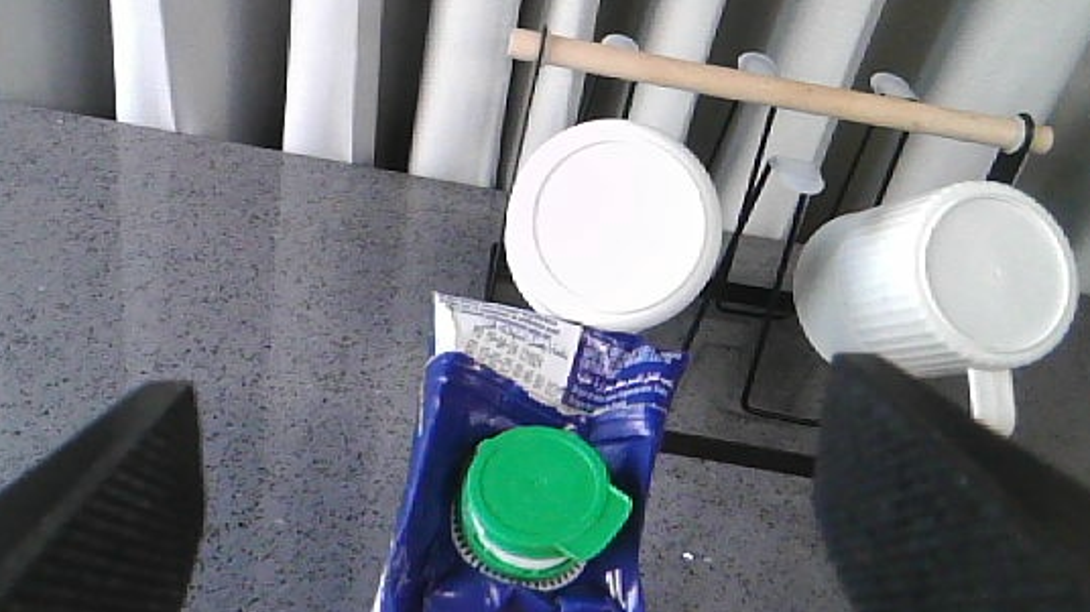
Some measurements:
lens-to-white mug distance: 39.6 centimetres
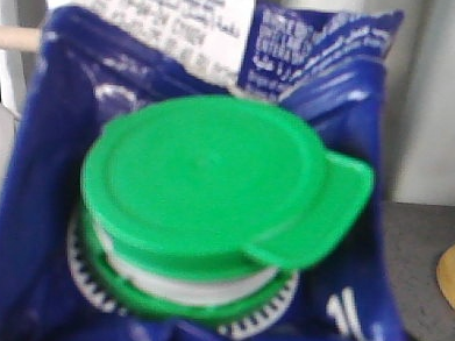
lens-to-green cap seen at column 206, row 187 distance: 6.6 centimetres
